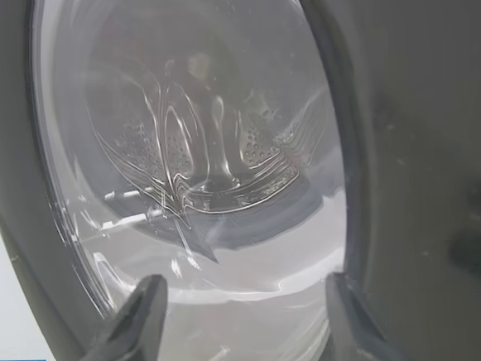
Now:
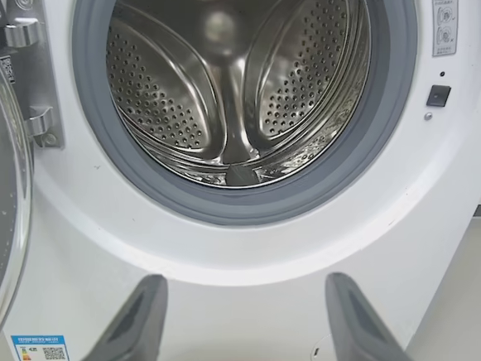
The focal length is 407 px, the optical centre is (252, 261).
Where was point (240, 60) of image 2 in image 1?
[219, 96]
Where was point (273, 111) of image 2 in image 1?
[252, 142]
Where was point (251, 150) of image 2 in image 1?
[232, 179]
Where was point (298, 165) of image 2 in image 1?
[273, 191]
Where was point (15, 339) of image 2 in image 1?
out of view
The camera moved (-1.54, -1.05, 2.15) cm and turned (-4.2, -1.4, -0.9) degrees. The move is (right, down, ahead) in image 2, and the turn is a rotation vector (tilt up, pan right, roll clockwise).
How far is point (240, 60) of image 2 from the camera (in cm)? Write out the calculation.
In image 1: (219, 96)
Lens distortion: small
Corrected for the turn = (219, 96) rotated by (4.2, 1.4, 0.9) degrees = (231, 60)
Parallax in x = 231 - 240 = -9 px, too small to triangulate
Estimated depth ≈ 74.2 cm
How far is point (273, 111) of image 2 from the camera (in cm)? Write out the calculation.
In image 1: (252, 142)
Lens distortion: small
Corrected for the turn = (252, 142) rotated by (4.2, 1.4, 0.9) degrees = (264, 109)
Parallax in x = 264 - 273 = -9 px, too small to triangulate
Estimated depth ≈ 80.5 cm
